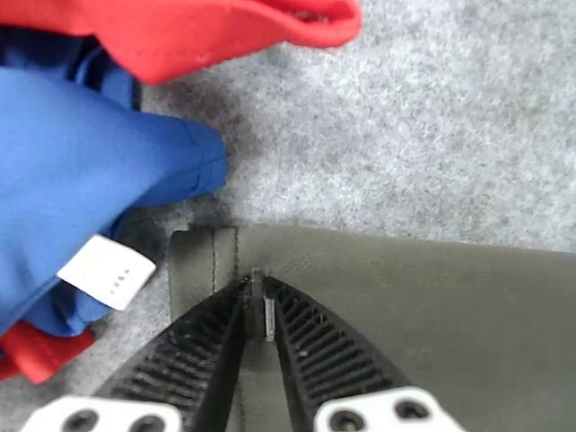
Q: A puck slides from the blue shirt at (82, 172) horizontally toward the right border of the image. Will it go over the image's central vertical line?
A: yes
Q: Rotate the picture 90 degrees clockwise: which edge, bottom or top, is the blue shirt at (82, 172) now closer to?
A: top
